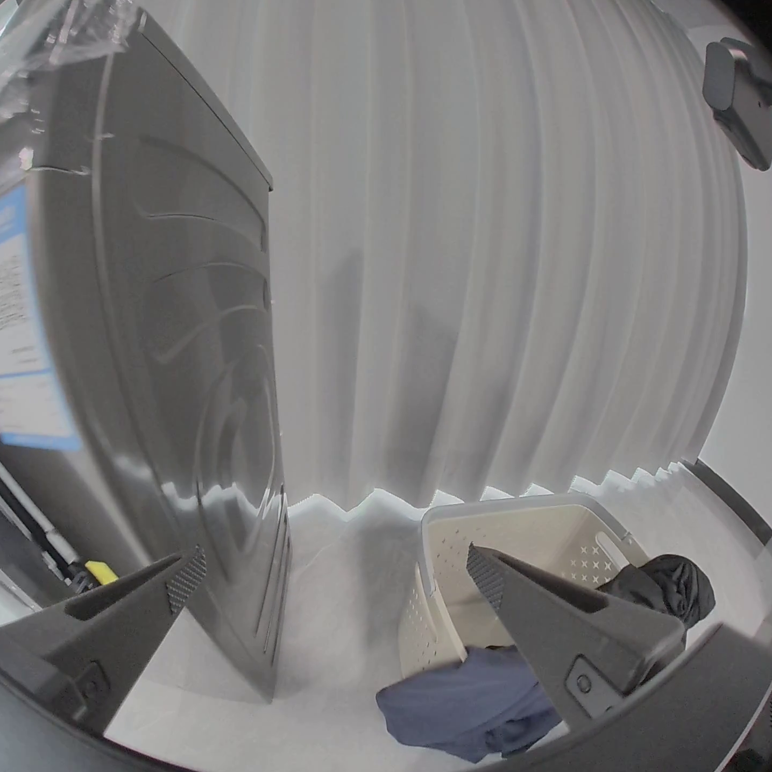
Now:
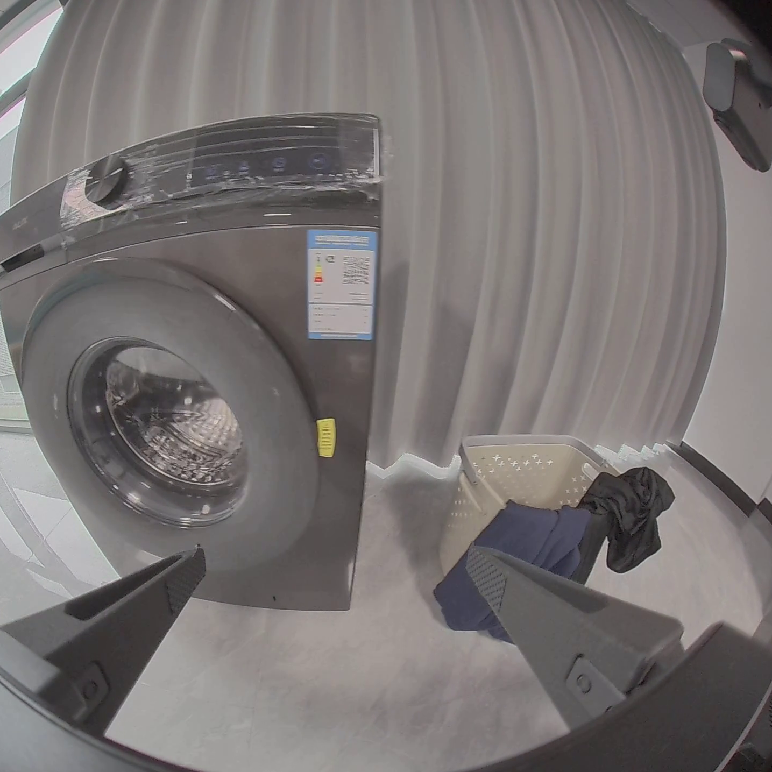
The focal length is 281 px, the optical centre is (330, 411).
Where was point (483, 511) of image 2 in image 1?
[438, 638]
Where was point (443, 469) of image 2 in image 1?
[420, 508]
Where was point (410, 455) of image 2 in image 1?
[382, 492]
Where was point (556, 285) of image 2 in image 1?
[567, 278]
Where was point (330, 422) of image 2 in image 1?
[102, 567]
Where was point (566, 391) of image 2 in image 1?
[576, 412]
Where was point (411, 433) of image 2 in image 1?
[381, 466]
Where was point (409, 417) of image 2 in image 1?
[376, 448]
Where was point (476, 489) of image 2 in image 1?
[431, 602]
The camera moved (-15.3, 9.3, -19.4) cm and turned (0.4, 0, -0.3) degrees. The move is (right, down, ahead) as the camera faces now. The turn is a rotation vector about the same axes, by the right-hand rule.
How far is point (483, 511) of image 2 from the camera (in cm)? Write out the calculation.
Same point in image 1: (438, 638)
Lens distortion: too large to triangulate
Estimated depth ≈ 46.0 cm
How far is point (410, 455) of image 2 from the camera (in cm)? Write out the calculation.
Same point in image 1: (382, 492)
Lens distortion: small
Corrected for the turn = (382, 492) rotated by (-0.4, 0, 0.3) degrees = (382, 494)
Shift in y = 494 - 455 = 39 px
Pixels from centre = 494 - 411 = 83 px
Depth = (focal length × move down - pixels from centre × move ahead) / shift = (281 × 9.3 - 83 × (-19.4)) / 39 = (2613.3 - (-1610.2)) / 39 = 4223.5 / 39 = 108.3 cm
